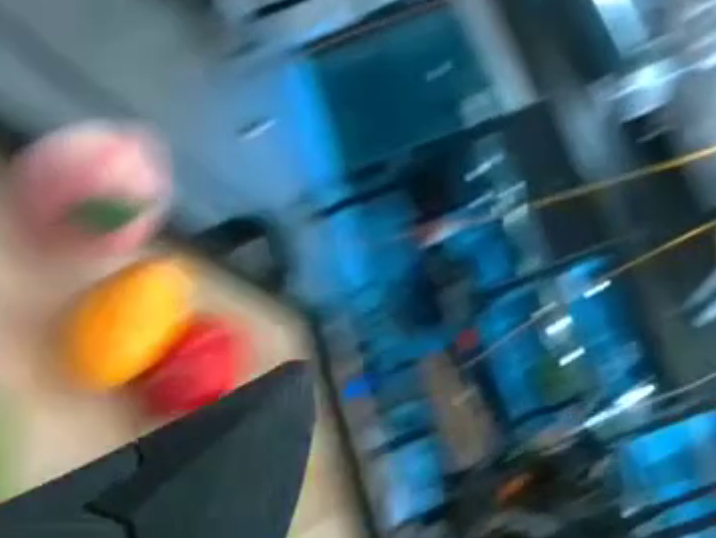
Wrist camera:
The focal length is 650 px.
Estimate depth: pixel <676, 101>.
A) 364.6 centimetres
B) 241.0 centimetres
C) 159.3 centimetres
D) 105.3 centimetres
A
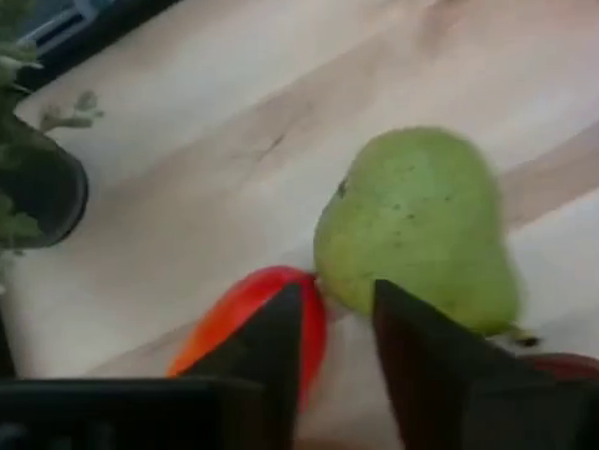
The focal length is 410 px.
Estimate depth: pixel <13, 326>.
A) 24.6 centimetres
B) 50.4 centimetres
A
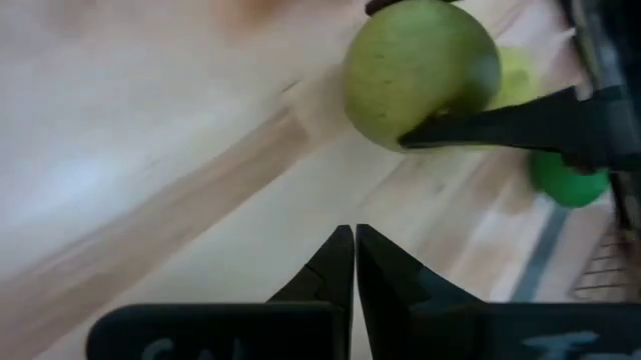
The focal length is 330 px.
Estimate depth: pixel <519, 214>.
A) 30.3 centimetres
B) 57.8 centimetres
A
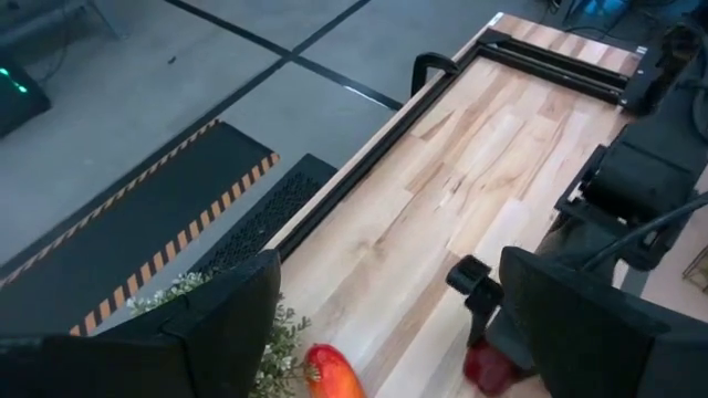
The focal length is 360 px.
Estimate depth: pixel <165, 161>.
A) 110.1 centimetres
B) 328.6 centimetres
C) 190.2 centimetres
C
